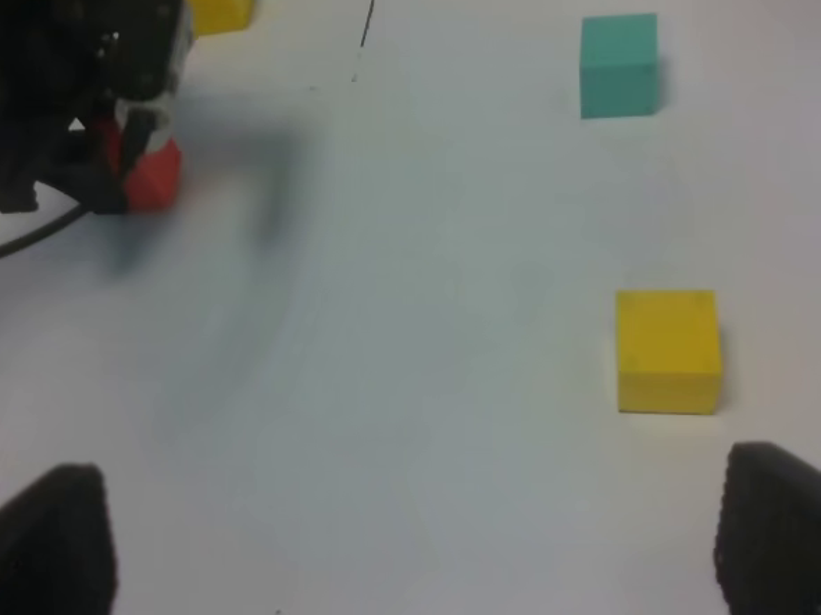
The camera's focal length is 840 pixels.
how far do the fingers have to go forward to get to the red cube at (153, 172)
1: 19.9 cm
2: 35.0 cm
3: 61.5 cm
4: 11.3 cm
2
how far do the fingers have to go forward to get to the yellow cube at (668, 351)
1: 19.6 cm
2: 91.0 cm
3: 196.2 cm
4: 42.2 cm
1
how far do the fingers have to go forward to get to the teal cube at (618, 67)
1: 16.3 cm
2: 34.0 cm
2
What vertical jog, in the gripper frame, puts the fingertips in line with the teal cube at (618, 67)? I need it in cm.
0.8 cm up
